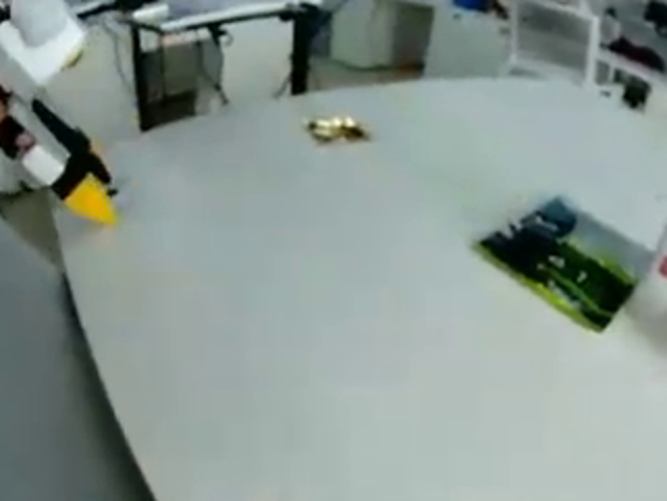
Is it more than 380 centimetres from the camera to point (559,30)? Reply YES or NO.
NO.
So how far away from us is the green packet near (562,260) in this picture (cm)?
Around 30.3 centimetres.
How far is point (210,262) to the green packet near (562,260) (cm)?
Around 25.6 centimetres.
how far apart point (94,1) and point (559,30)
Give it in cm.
Around 178.3 centimetres.
